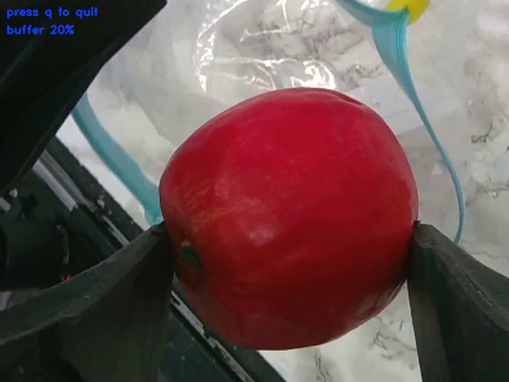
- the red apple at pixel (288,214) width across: 66 mm
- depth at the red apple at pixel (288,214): 115 mm
